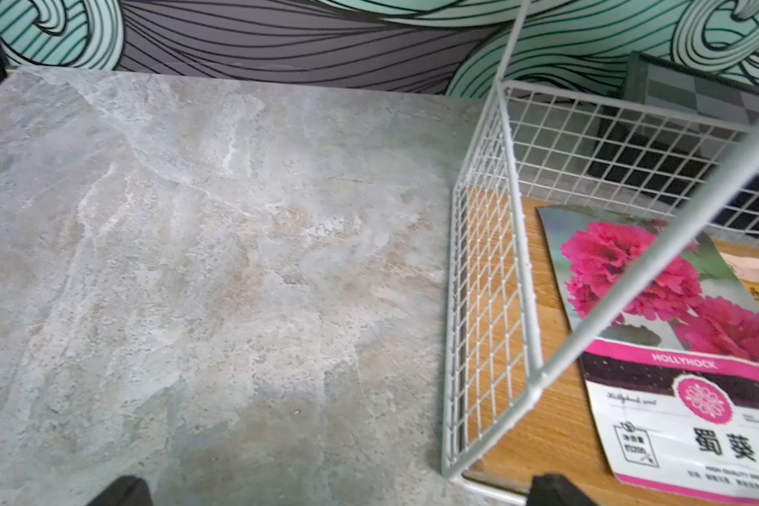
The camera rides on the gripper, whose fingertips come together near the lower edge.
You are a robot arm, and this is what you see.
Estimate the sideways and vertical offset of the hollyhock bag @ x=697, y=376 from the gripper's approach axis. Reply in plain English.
Move the gripper 184 millimetres to the right and 51 millimetres down.

